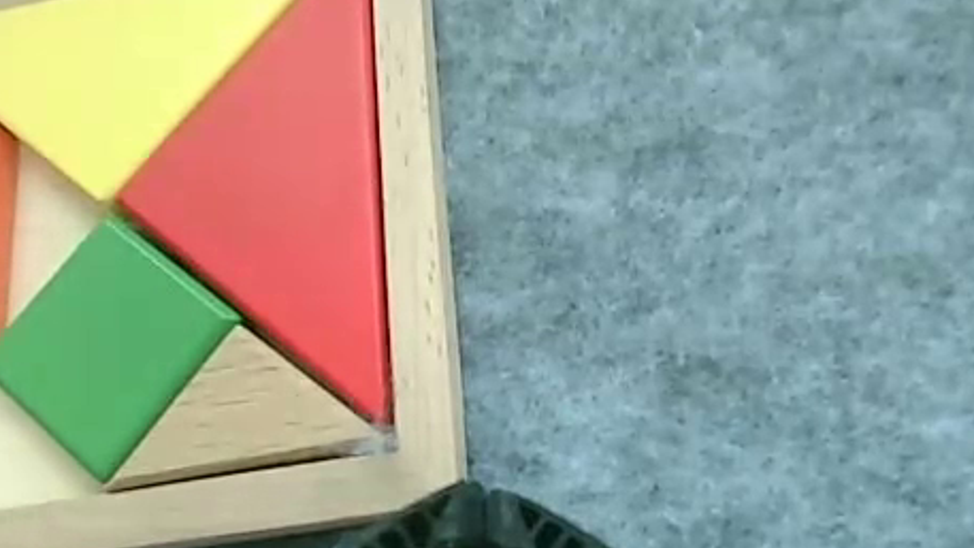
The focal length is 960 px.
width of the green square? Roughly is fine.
About 33 mm
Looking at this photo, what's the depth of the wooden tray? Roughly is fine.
About 159 mm
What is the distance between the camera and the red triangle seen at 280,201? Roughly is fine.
About 163 mm
